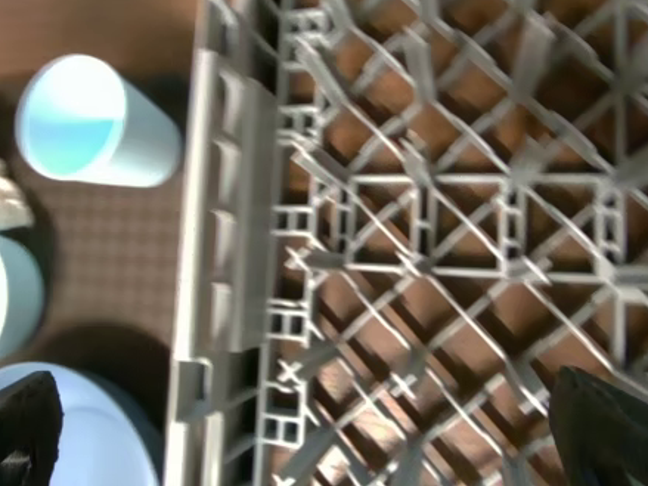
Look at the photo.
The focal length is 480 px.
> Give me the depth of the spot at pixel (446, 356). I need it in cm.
29.3 cm
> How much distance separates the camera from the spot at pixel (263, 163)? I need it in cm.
29.9 cm
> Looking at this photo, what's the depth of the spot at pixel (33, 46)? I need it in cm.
40.5 cm
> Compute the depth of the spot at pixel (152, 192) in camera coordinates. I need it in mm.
357 mm
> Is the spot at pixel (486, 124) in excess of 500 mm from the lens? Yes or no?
No
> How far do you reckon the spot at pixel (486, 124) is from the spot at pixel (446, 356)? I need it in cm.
14.0 cm
